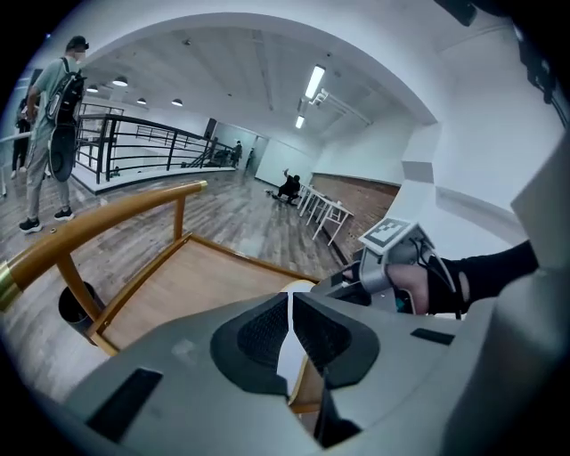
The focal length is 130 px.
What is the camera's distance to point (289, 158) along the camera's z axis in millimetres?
4825

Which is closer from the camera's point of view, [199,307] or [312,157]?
[199,307]

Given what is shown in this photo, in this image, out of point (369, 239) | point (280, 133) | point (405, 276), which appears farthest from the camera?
point (280, 133)

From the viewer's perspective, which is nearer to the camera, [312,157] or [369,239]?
[369,239]

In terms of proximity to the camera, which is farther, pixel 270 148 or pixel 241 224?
pixel 270 148

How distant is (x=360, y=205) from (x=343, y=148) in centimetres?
213.2

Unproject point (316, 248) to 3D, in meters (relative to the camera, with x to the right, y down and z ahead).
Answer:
(0.483, 0.343, 2.216)

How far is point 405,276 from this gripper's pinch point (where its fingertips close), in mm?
119

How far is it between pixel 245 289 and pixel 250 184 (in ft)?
15.369

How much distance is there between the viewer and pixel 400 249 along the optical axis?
0.439 feet

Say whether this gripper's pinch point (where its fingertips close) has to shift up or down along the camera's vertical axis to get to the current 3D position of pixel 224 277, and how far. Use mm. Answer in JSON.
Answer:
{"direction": "down", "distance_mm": 52}

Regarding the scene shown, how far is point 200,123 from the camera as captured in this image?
3.889 meters

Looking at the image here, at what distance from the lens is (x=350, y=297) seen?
160mm

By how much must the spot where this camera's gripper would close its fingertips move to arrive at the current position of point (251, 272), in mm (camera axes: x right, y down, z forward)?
(-94, 53, 197)

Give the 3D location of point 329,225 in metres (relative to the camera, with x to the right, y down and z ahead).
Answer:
(0.947, -0.042, 3.018)

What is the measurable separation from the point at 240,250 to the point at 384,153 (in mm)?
2537

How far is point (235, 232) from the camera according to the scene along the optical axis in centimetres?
163.8

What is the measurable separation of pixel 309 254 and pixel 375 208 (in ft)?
3.980

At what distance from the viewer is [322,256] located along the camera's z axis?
2.043 meters

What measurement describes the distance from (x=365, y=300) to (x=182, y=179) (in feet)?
11.327

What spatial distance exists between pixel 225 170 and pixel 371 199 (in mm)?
5030

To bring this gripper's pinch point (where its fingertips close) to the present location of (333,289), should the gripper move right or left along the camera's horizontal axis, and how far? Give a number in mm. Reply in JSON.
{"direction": "right", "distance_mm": 55}

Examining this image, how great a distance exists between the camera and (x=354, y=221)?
220.5 cm

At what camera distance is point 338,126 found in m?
3.498

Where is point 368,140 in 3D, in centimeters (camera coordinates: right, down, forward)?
(166.6, -181.2, 226.7)

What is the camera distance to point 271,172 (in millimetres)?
5009

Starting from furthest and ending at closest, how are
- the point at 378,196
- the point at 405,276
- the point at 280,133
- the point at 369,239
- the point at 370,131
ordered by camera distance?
the point at 280,133 → the point at 370,131 → the point at 378,196 → the point at 369,239 → the point at 405,276
